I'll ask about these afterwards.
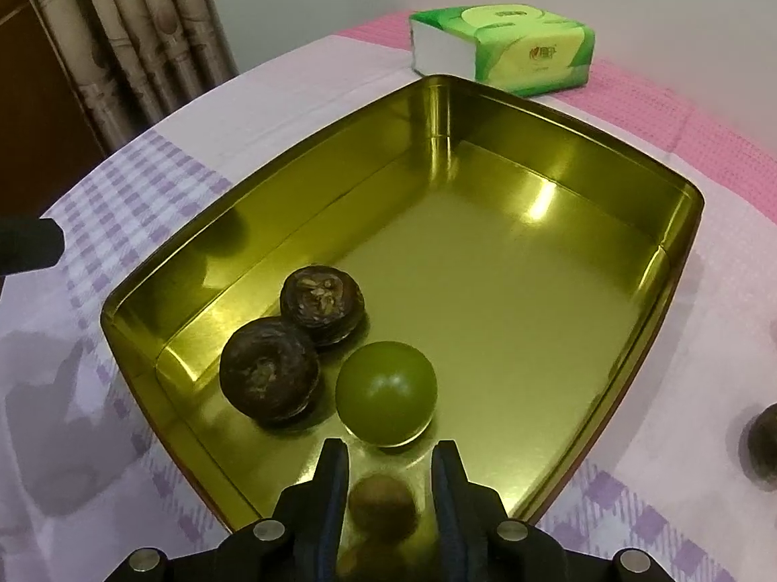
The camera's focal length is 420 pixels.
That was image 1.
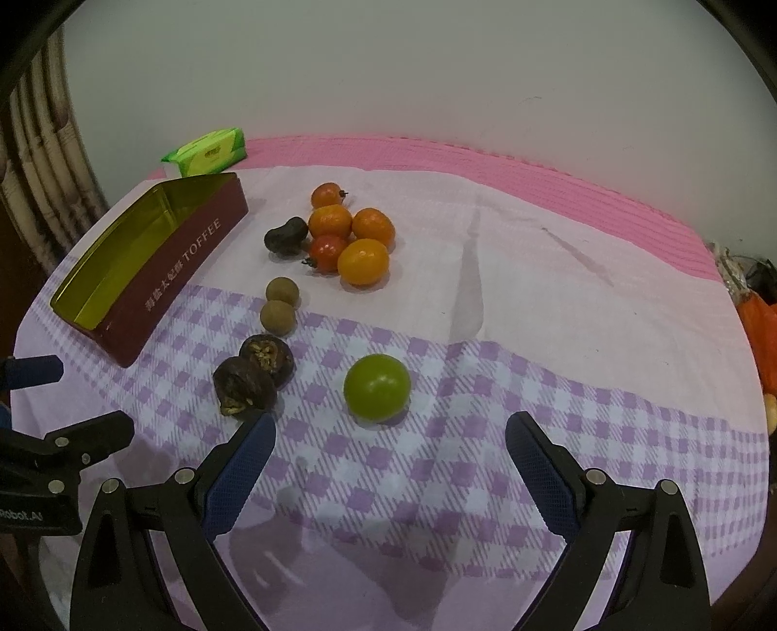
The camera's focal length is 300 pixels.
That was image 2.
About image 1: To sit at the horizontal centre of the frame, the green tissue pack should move left.
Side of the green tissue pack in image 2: left.
